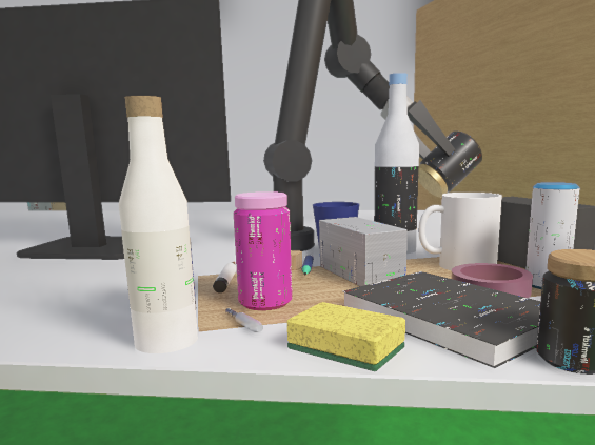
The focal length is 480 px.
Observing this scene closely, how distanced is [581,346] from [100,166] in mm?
822

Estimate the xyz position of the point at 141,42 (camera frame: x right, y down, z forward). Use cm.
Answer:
(-26.4, -30.5, 85.5)

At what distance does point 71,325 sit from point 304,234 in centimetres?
43.4

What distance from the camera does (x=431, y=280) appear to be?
579mm

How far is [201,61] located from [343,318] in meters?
0.58

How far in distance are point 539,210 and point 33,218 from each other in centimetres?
132.2

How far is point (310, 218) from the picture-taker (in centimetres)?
126.7

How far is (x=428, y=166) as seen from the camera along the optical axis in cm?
92.9

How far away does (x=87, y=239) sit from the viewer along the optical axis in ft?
2.97

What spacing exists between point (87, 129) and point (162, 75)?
16.7 cm

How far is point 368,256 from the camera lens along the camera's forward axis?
2.023ft

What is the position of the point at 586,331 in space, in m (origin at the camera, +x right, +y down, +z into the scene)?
(0.230, 0.087, 0.363)

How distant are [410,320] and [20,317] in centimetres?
44.1

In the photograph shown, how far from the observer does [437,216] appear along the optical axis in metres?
1.25

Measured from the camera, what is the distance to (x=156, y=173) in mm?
433

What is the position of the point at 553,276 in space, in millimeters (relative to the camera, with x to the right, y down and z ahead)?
(213, 44, 384)

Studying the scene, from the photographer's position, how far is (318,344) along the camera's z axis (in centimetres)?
42.2

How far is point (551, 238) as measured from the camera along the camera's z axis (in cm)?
57.9
